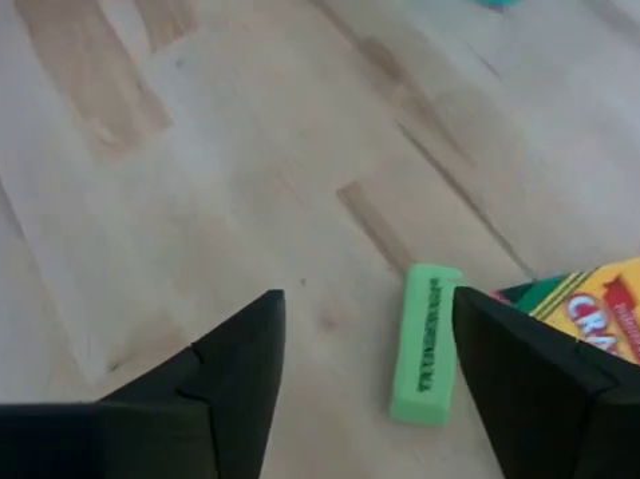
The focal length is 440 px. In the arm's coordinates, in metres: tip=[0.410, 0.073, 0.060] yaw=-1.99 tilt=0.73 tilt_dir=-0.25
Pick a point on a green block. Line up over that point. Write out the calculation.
Green block: pixel (423, 344)
Spot straight below the gripper: (389, 346)
Gap right in the picture ~ 0.013 m
Gap up in the picture ~ -0.001 m
Picture right, in the arm's axes = (cos(yaw), sin(yaw)) = (cos(-1.99), sin(-1.99)) = (-0.407, -0.913)
Picture up, in the arm's axes = (-sin(yaw), cos(yaw)) = (0.913, -0.407)
Move = gap right * picture right + gap up * picture up = 0.013 * (-0.407, -0.913) + (-0.001) * (0.913, -0.407) = (-0.006, -0.011) m
New position = tip + move = (0.410, 0.073) + (-0.006, -0.011) = (0.404, 0.062) m
Length of the move = sqrt((-0.006)**2 + (-0.011)**2) = 0.013 m
Lined up before moving (within 0.02 m)? 0.013 < 0.02, so yes
